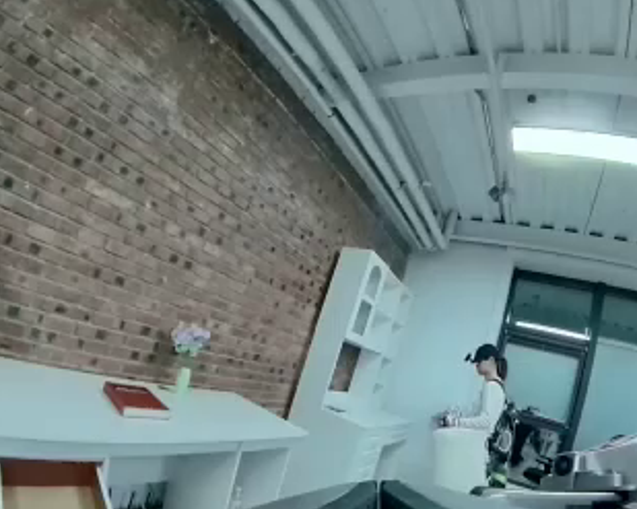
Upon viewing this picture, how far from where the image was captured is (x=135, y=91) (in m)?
1.336

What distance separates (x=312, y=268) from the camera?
239.1cm

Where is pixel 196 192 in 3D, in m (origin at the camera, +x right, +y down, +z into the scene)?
(-0.628, -0.330, 1.640)

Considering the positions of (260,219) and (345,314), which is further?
(345,314)

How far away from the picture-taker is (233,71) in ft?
5.657

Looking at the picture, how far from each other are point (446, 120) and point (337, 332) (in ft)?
6.123

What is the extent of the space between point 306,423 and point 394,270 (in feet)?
6.652

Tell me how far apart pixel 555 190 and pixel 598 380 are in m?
2.011

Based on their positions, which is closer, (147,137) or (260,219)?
(147,137)

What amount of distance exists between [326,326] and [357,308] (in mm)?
276

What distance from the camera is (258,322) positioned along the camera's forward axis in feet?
6.575

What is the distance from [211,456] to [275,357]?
961 mm

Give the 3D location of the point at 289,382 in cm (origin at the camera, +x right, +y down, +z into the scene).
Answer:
(-24.4, 96.3, 225.1)

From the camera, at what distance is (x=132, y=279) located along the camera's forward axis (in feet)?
4.587

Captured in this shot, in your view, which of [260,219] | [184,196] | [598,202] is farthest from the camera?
[598,202]

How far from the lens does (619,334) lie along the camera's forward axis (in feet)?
7.538

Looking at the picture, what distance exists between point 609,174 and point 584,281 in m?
1.523

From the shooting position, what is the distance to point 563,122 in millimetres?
1754

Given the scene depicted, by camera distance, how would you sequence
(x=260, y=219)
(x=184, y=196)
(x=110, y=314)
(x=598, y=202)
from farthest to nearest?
(x=598, y=202) > (x=260, y=219) > (x=184, y=196) > (x=110, y=314)

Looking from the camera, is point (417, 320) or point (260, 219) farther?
point (417, 320)

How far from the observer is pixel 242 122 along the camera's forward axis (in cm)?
181.0

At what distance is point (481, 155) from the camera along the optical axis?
2483 mm

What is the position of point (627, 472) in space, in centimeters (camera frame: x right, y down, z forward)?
(21.5, 14.3, 11.4)
